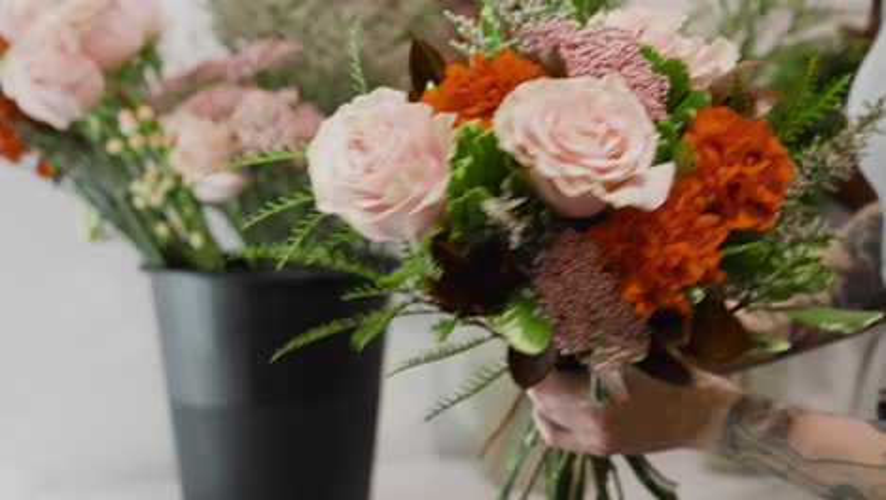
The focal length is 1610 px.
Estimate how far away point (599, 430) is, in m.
0.86
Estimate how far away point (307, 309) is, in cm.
96.6
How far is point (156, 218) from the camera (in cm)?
97.1
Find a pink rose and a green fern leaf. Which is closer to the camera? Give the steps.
Pink rose: at (585, 144), depth ≈ 72.5 cm
Green fern leaf: at (440, 355), depth ≈ 80.5 cm
Compare the depths: 72.5 < 80.5
Closer: pink rose
